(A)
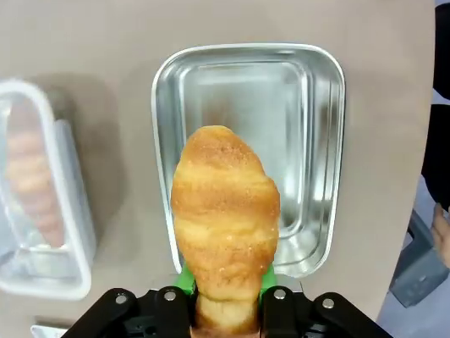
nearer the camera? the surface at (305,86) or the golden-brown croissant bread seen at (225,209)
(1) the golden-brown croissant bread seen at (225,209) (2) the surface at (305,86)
1

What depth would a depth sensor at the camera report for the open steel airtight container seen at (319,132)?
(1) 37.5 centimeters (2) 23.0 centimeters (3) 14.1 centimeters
2

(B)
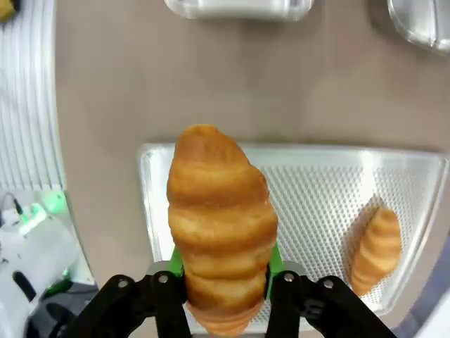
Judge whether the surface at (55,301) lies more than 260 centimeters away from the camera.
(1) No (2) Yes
1

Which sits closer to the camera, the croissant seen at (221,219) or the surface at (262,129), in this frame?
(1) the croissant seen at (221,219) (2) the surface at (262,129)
1

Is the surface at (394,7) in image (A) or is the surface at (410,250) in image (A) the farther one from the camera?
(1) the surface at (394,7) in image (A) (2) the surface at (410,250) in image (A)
2

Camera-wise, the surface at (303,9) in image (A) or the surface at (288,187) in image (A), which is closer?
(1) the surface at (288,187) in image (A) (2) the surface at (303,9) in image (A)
2

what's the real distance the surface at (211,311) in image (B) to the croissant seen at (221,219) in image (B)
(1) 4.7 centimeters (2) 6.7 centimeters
1

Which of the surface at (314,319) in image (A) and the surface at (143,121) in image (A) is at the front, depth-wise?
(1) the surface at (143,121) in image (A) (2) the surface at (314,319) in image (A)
2

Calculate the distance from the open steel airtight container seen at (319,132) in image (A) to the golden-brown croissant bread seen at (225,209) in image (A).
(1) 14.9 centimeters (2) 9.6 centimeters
1

